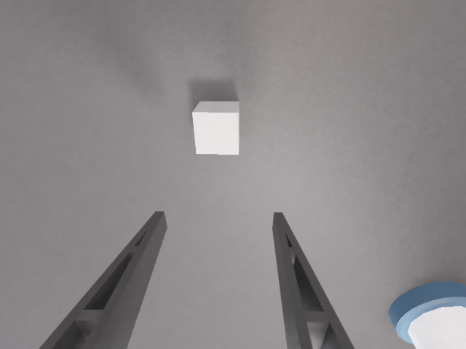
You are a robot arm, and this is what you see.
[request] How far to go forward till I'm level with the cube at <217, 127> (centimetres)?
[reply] Looks like 5.4 cm.
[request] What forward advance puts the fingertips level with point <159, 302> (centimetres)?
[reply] Point <159, 302>: 8.0 cm.
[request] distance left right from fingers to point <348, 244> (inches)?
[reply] 4.3 in to the right, more or less.
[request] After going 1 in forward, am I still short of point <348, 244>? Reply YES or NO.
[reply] YES.
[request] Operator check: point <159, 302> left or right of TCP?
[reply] Left, that's it.
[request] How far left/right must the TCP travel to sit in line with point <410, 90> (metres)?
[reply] 0.120 m to the right, roughly.
